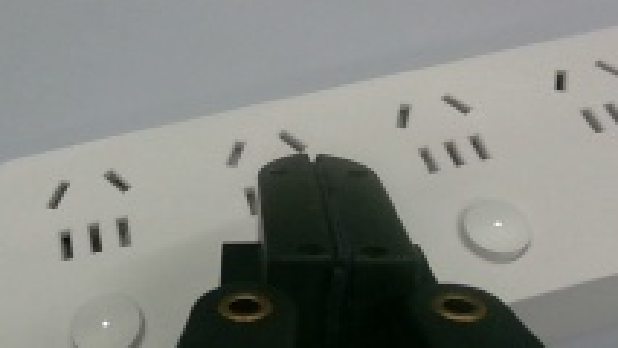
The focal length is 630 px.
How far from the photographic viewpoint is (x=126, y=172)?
0.146 metres

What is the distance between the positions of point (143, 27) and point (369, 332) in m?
0.179

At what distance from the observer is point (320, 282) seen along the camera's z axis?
8.3cm

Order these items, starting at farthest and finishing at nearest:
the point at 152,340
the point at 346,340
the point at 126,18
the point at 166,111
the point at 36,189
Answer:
the point at 126,18 > the point at 166,111 > the point at 36,189 > the point at 152,340 > the point at 346,340

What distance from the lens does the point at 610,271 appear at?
0.133 meters

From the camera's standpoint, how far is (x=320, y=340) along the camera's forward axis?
8.5 cm

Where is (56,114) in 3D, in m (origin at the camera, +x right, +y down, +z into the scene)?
(-0.083, -0.019, 0.204)

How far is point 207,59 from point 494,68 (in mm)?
99

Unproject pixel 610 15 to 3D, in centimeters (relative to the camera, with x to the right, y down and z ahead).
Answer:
(10.6, -5.5, 23.6)

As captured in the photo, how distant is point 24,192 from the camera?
5.58 inches

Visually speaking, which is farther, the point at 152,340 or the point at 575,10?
the point at 575,10

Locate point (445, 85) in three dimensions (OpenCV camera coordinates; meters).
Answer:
(0.034, -0.022, 0.164)

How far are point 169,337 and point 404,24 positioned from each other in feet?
0.504

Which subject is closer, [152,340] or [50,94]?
[152,340]

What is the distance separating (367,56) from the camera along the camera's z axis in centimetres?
22.2

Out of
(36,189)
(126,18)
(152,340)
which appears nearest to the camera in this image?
(152,340)

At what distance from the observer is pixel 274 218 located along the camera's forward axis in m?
0.093

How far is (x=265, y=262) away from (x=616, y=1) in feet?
0.686

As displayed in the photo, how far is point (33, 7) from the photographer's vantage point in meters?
0.239

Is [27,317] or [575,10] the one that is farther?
[575,10]

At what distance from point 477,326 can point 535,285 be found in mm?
62

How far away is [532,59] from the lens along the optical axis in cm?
17.1

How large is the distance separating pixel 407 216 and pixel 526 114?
0.143ft
